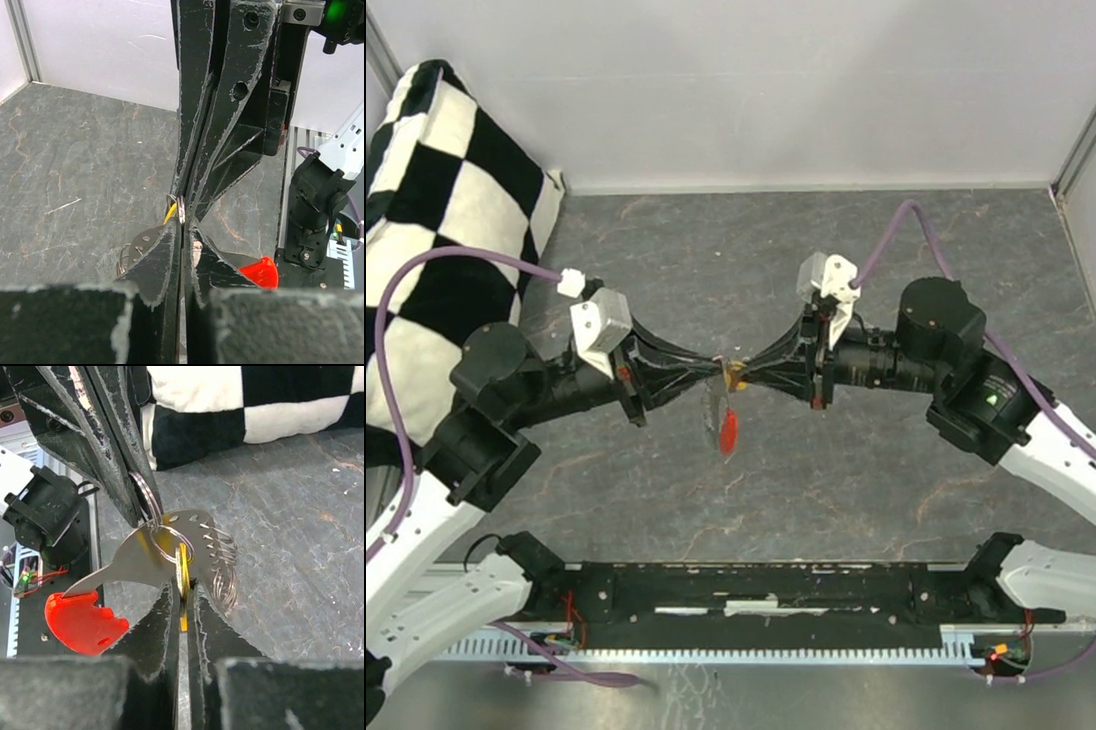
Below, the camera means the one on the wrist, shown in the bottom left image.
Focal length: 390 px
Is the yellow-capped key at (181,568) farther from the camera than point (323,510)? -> no
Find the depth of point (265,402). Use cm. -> About 52.6 cm.
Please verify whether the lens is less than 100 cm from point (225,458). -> yes
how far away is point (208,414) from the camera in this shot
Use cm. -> 53.8 cm from the camera.
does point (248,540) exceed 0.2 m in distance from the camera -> yes
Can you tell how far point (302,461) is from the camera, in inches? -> Around 24.4 in.
